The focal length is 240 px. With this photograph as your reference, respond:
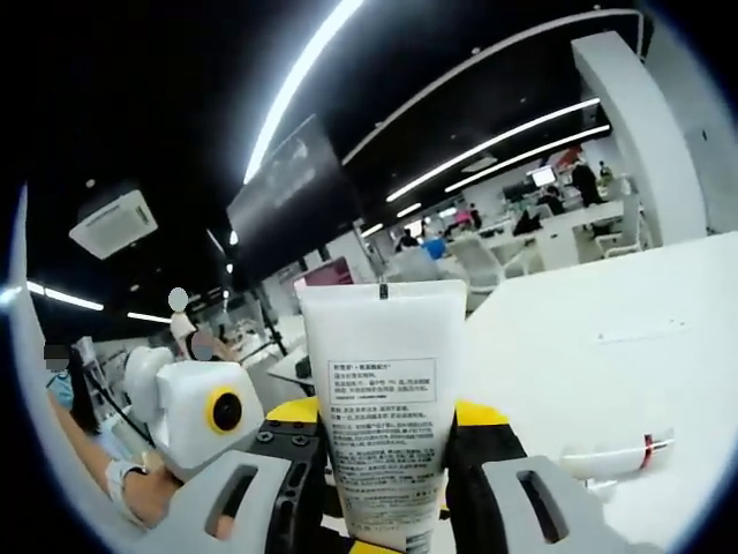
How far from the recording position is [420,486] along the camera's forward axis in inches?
3.13

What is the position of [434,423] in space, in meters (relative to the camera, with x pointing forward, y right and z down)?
(0.080, 0.019, 0.050)

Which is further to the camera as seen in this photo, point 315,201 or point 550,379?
point 315,201

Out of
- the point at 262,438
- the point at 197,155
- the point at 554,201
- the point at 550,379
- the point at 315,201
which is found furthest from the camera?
the point at 554,201

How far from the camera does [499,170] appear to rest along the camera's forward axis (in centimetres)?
448.4

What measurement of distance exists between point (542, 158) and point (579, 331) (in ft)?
17.782

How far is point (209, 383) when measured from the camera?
0.094 meters

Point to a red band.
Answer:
[648, 451]

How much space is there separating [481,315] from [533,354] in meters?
0.360

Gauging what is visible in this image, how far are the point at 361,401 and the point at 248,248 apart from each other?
0.937 meters

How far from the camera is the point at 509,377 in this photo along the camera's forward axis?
0.441 m

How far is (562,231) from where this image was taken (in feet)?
5.624

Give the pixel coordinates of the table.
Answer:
(600, 346)

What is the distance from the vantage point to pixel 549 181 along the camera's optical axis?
3.552 m

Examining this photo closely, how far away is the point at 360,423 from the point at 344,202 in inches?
22.00

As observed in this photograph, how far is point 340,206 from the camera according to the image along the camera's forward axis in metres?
0.574

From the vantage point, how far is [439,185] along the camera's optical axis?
16.578 feet

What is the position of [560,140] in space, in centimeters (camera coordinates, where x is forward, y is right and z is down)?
(333.0, 366.3, -308.8)

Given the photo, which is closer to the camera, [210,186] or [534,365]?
[534,365]
